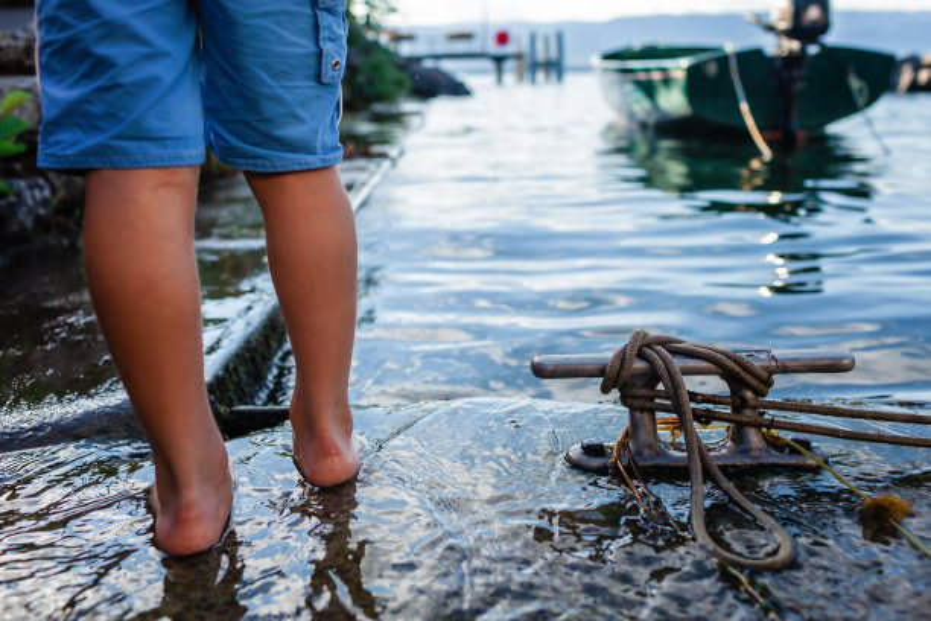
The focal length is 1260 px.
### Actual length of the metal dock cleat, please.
11.4 inches

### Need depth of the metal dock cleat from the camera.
46.1 inches

